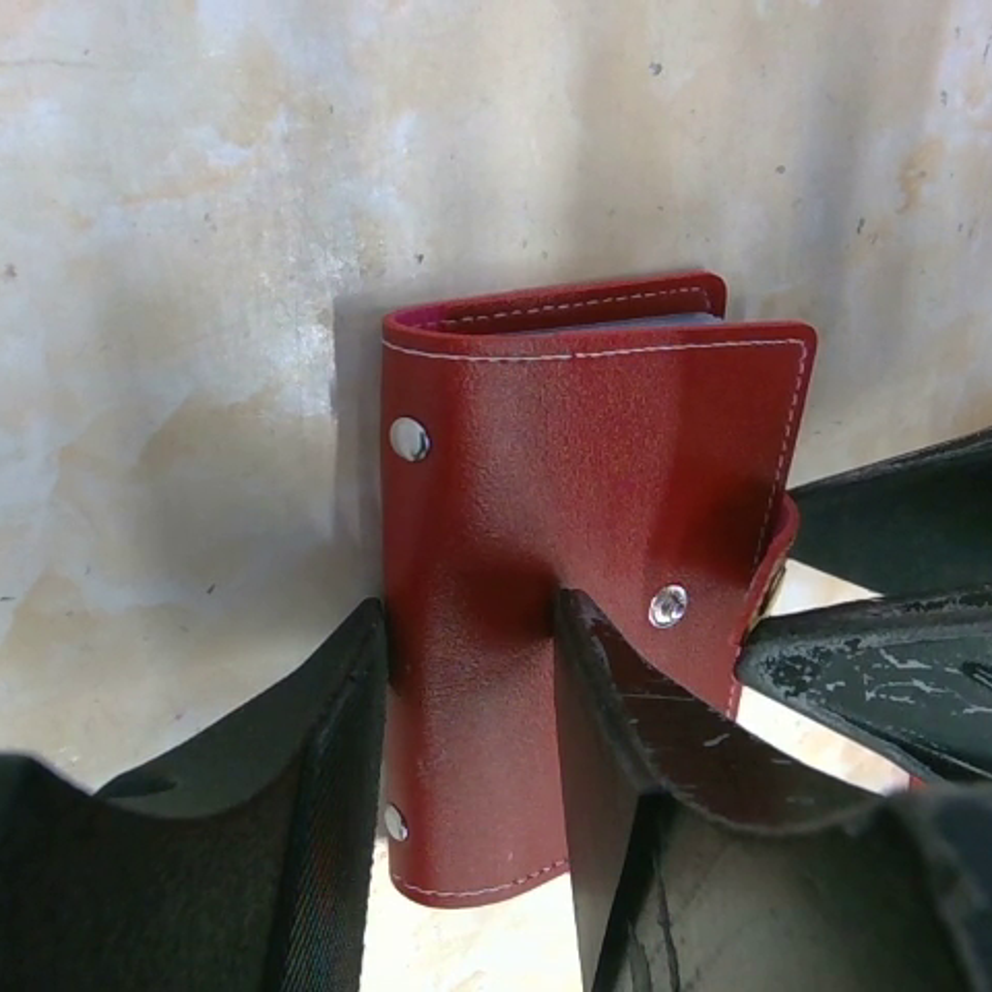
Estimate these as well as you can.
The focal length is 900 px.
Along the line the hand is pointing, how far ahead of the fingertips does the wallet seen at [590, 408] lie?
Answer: Still 17mm.
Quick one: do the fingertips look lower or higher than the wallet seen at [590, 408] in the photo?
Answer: The fingertips are lower in the photo.
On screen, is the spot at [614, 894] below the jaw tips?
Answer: Yes.
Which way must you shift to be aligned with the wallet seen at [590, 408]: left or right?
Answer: Right, I think.
